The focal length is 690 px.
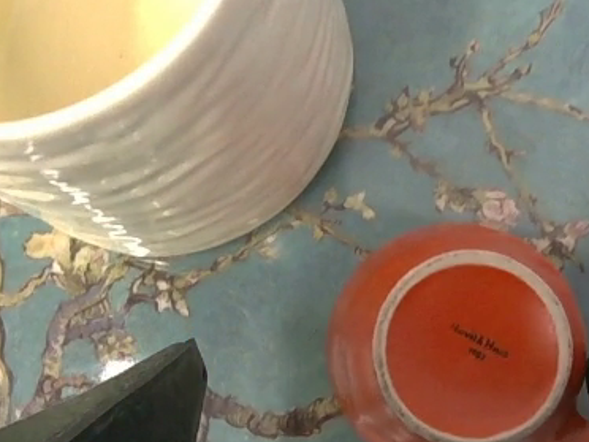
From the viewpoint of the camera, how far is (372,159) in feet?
0.62

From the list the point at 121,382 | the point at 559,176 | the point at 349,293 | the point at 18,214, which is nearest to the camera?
the point at 121,382

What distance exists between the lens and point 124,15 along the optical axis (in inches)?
8.05

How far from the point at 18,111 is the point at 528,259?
14.5cm

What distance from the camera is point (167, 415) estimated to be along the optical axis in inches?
5.05

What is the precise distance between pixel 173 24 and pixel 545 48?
0.341 ft

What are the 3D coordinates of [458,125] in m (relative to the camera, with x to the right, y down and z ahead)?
(0.046, -0.026, 0.188)

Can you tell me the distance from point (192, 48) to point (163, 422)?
6.5cm

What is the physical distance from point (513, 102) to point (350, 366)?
0.311ft

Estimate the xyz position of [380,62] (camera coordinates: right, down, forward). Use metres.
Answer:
(0.025, -0.044, 0.196)

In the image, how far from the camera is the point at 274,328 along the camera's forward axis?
0.19 metres

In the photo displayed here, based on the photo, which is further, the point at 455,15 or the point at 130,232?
the point at 455,15

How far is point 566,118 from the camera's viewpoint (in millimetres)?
184

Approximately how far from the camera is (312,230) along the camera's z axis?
0.620 feet

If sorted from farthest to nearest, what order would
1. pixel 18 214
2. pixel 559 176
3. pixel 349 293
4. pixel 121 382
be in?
pixel 18 214 → pixel 559 176 → pixel 349 293 → pixel 121 382

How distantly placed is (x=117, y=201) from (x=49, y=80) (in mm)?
76

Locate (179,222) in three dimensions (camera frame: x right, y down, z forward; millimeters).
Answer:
(-26, 1, 163)

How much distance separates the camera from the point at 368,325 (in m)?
0.13

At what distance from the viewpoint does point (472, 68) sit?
19.1 centimetres

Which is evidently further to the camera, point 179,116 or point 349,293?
point 349,293

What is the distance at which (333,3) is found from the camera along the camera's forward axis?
166mm

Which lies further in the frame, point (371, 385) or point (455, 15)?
point (455, 15)
